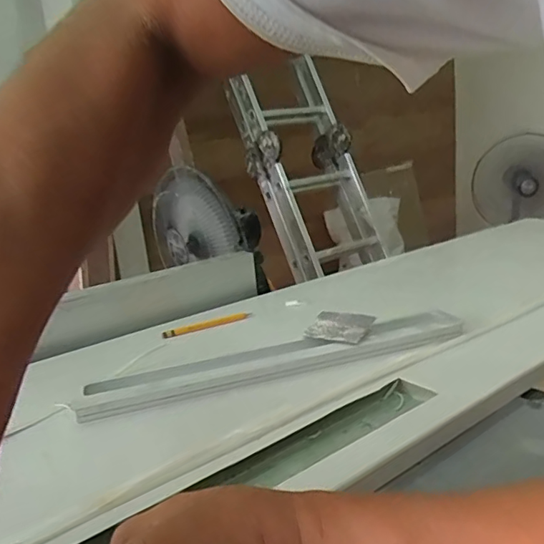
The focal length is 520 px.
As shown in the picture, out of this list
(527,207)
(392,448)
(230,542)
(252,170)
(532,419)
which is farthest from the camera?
(527,207)

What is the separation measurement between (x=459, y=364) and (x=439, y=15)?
35.3 cm

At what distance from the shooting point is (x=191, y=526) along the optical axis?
0.841 ft

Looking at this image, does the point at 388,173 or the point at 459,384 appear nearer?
the point at 459,384

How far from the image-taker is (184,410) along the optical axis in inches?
18.12

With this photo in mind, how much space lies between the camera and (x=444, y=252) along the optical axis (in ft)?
3.106

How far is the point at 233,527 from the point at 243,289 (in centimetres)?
51.1

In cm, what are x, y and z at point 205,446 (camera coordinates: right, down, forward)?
(-5.0, 13.0, 39.0)

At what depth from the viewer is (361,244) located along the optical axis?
184.0cm

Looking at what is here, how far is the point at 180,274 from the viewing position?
0.712m

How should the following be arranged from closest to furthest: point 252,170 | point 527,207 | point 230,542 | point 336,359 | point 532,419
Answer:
point 230,542, point 532,419, point 336,359, point 252,170, point 527,207

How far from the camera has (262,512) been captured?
0.879 ft

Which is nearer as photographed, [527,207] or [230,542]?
[230,542]

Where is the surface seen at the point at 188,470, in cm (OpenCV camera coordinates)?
(-5.9, 14.0, 36.7)

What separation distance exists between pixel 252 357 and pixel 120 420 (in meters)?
0.137

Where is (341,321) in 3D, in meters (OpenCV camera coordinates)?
(0.074, 0.053, 0.556)

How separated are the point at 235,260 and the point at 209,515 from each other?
1.730ft

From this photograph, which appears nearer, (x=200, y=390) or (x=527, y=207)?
(x=200, y=390)

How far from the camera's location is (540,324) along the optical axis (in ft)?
1.879

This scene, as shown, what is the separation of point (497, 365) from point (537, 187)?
2.320 m

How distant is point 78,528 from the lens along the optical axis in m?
0.322

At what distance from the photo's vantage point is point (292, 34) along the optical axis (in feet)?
0.752

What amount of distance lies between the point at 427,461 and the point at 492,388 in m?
0.101
